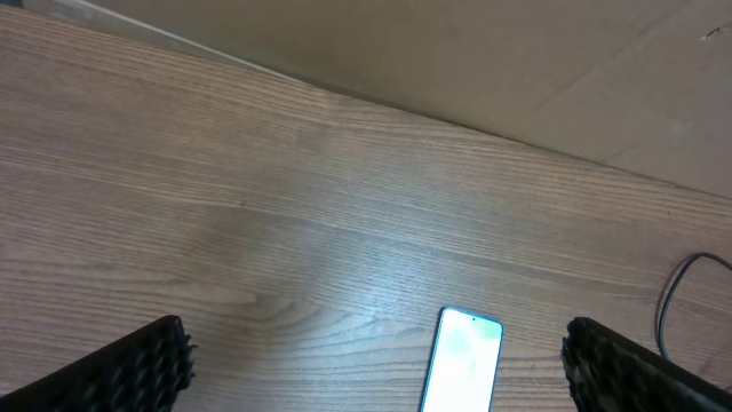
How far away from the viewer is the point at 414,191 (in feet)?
1.474

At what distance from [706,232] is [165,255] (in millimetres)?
697

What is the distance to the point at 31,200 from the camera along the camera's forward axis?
14.68 inches

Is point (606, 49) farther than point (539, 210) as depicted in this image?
No

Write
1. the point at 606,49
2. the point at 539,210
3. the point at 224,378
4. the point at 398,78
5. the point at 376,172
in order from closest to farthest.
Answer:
the point at 606,49 < the point at 224,378 < the point at 398,78 < the point at 376,172 < the point at 539,210

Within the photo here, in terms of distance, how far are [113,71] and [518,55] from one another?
0.431m

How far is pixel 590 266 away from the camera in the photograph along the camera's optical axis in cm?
47.1

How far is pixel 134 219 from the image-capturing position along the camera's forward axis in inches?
15.21

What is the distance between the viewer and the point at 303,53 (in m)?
0.403

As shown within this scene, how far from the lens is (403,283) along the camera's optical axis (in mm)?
422

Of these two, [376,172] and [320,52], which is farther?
[376,172]

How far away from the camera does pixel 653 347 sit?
0.461 metres

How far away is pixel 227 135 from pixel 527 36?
12.67 inches

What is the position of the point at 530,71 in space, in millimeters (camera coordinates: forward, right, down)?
(352, 156, -129)

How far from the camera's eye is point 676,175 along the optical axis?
49.6 cm

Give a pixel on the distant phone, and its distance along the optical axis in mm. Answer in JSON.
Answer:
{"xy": [464, 357], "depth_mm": 409}

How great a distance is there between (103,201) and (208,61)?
0.645 feet

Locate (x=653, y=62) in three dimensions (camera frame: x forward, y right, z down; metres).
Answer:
(0.310, 0.242, -0.121)
